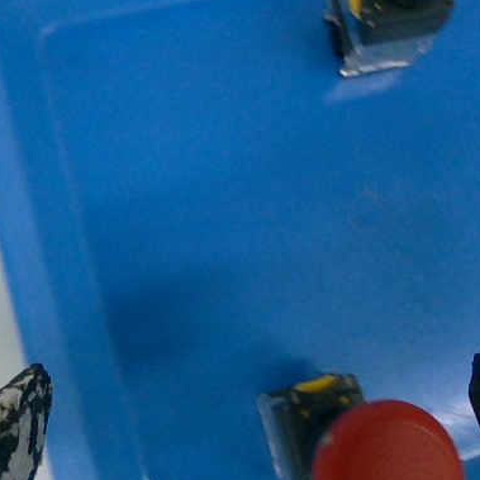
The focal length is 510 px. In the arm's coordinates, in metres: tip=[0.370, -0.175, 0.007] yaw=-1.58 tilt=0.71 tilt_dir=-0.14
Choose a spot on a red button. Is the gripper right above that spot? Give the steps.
Red button: pixel (388, 474)
Going straight down, the gripper lands at: (221, 370)
Gap right in the image ≈ 0.030 m
Gap up in the image ≈ -0.023 m
Image right, in the arm's axes = (cos(yaw), sin(yaw)) = (cos(-1.58), sin(-1.58)) = (-0.009, -1.000)
Image up, in the arm's axes = (-sin(yaw), cos(yaw)) = (1.000, -0.009)
Move = gap right × image right + gap up × image up = 0.030 × (-0.009, -1.000) + (-0.023) × (1.000, -0.009) = (-0.023, -0.030) m
New position = tip + move = (0.370, -0.175) + (-0.023, -0.030) = (0.347, -0.205) m
Distance to move = √((-0.023)² + (-0.030)²) = 0.038 m
Lined up (within 0.02 m)? 0.038 ≥ 0.02, so no
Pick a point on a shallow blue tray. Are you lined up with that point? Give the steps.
Shallow blue tray: pixel (8, 200)
Going straight down, the gripper lands at: (221, 370)
Gap right in the image ≈ -0.071 m
Gap up in the image ≈ 0.057 m
Image right, in the arm's axes = (cos(yaw), sin(yaw)) = (cos(-1.58), sin(-1.58)) = (-0.009, -1.000)
Image up, in the arm's axes = (-sin(yaw), cos(yaw)) = (1.000, -0.009)
Move = gap right × image right + gap up × image up = -0.071 × (-0.009, -1.000) + 0.057 × (1.000, -0.009) = (0.058, 0.070) m
New position = tip + move = (0.370, -0.175) + (0.058, 0.070) = (0.428, -0.105) m
Distance to move = √(0.058² + 0.070²) = 0.091 m
Lined up (within 0.02 m)? 0.091 ≥ 0.02, so no
